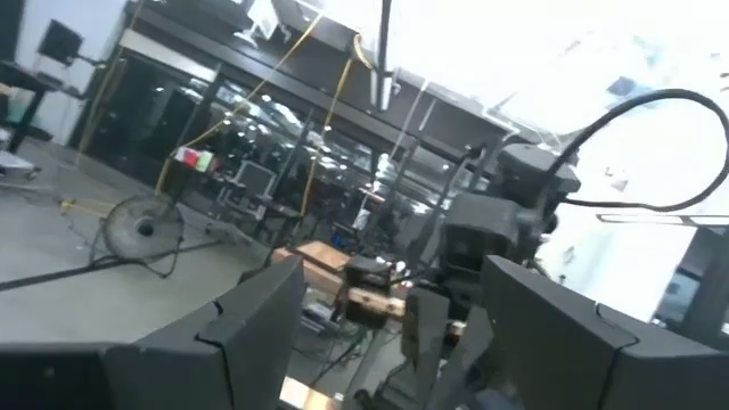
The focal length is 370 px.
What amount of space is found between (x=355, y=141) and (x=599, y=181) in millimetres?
2920

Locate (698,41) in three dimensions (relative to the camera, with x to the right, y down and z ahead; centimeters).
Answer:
(205.3, -103.3, 226.4)

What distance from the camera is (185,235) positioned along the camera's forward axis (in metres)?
4.066

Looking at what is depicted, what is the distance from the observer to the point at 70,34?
326.1 centimetres

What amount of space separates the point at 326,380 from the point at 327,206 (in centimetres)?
260.7

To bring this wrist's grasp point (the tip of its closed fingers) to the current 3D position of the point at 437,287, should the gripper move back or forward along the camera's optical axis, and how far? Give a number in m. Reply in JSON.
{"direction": "forward", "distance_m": 0.144}

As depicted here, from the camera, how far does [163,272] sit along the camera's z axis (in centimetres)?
299.7

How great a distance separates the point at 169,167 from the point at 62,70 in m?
1.261

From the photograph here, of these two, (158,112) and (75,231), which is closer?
(75,231)

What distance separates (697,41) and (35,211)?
16.046 feet

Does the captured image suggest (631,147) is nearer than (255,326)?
No

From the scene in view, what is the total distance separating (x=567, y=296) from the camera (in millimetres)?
79

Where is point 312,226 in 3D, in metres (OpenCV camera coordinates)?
(-0.607, 0.196, 4.149)

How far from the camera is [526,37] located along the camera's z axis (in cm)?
302.3

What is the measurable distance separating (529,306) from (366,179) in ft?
15.042

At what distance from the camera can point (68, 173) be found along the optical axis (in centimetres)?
405.8

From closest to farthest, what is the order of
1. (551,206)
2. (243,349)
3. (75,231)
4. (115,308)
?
(243,349)
(551,206)
(115,308)
(75,231)

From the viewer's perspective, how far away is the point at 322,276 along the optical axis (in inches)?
69.80

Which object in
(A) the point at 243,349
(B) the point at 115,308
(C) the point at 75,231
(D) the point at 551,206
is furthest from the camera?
(C) the point at 75,231

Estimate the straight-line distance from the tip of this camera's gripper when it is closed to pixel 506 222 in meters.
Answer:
0.147

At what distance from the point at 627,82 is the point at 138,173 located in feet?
16.697

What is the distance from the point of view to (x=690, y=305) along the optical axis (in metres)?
4.163

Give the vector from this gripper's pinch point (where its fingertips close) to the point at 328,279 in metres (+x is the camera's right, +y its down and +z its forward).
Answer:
(-0.193, 0.320, 1.654)

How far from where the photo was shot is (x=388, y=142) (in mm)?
4701

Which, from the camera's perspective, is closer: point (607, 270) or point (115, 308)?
point (115, 308)

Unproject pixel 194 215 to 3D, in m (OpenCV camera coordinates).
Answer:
(-2.097, 0.088, 4.470)

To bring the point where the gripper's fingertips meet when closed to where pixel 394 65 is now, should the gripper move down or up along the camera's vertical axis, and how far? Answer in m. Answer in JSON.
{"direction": "up", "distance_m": 1.179}
